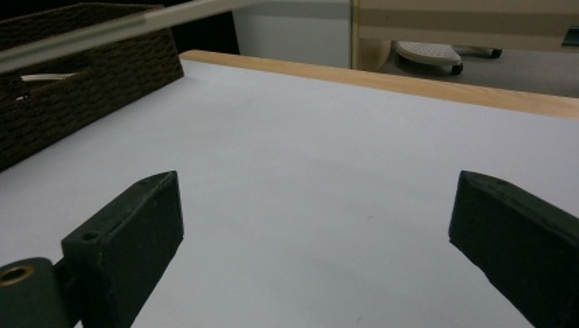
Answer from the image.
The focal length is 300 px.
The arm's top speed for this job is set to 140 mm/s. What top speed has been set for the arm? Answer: 140 mm/s
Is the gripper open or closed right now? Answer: The gripper is open, with a wide gap between its two fingers.
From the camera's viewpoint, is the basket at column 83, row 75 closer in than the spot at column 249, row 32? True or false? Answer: True.
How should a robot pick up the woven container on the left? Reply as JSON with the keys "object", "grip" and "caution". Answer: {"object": "dark woven basket", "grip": "pinch the rim from above", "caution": "lift slowly and keep it level so nothing inside spills"}
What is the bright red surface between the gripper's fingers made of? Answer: The surface is white, not red.
